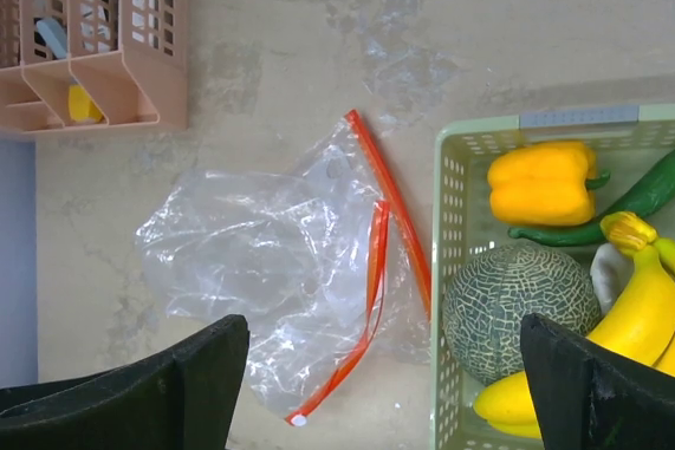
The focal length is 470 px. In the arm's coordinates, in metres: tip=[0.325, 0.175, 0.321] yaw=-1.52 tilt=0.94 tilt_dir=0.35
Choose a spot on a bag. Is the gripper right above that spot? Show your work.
Bag: pixel (248, 258)
Where the gripper would land: (489, 294)
Offset right in the picture ≈ -0.262 m
Offset up in the picture ≈ 0.032 m
Picture right, in the arm's axes = (cos(yaw), sin(yaw)) = (cos(-1.52), sin(-1.52)) = (0.051, -0.999)
Picture up, in the arm's axes = (-sin(yaw), cos(yaw)) = (0.999, 0.051)
Move = offset right × picture right + offset up × picture up = -0.262 × (0.051, -0.999) + 0.032 × (0.999, 0.051) = (0.019, 0.263) m
New position = tip + move = (0.325, 0.175) + (0.019, 0.263) = (0.344, 0.438) m
Distance to move = √(0.019² + 0.263²) = 0.264 m
Lined up (within 0.02 m)? 0.264 ≥ 0.02, so no
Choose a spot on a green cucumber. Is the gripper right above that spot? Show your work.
Green cucumber: pixel (651, 191)
Where the gripper would land: (489, 294)
Offset right in the picture ≈ 0.111 m
Offset up in the picture ≈ 0.075 m
Picture right, in the arm's axes = (cos(yaw), sin(yaw)) = (cos(-1.52), sin(-1.52)) = (0.051, -0.999)
Picture up, in the arm's axes = (-sin(yaw), cos(yaw)) = (0.999, 0.051)
Move = offset right × picture right + offset up × picture up = 0.111 × (0.051, -0.999) + 0.075 × (0.999, 0.051) = (0.081, -0.107) m
New position = tip + move = (0.325, 0.175) + (0.081, -0.107) = (0.406, 0.068) m
Distance to move = √(0.081² + (-0.107)²) = 0.134 m
Lined up (within 0.02 m)? 0.134 ≥ 0.02, so no
